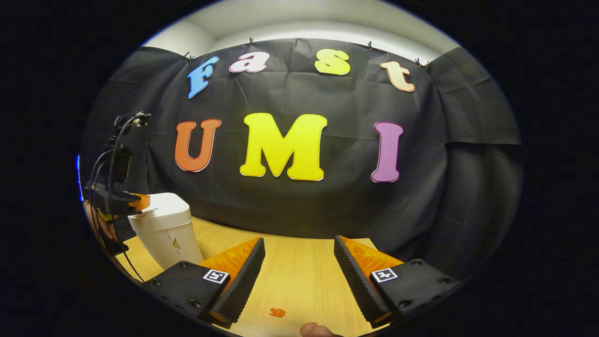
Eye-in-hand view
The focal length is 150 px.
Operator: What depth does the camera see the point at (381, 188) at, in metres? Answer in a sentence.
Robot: The z-distance from the camera to the point at (381, 188) is 0.592 m.
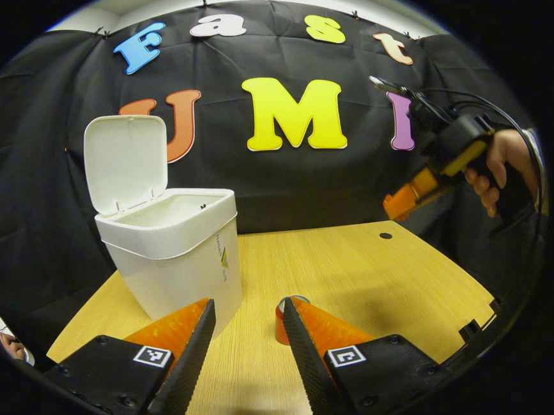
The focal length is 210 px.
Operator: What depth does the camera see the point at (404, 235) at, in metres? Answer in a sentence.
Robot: The z-distance from the camera to the point at (404, 235) is 0.674 m.
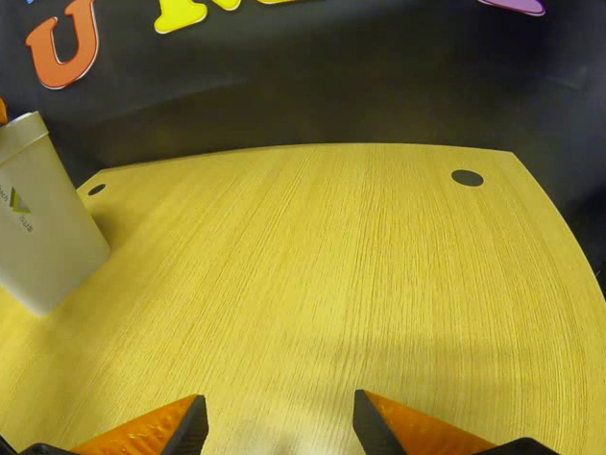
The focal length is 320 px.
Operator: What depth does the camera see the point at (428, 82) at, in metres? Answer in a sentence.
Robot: The z-distance from the camera to the point at (428, 82) is 0.443 m.
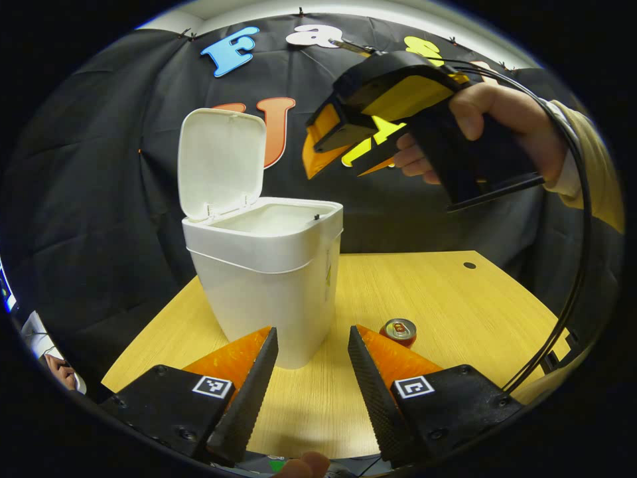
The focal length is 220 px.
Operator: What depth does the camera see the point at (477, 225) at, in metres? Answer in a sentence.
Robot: The z-distance from the camera to the point at (477, 225) is 0.657 m.
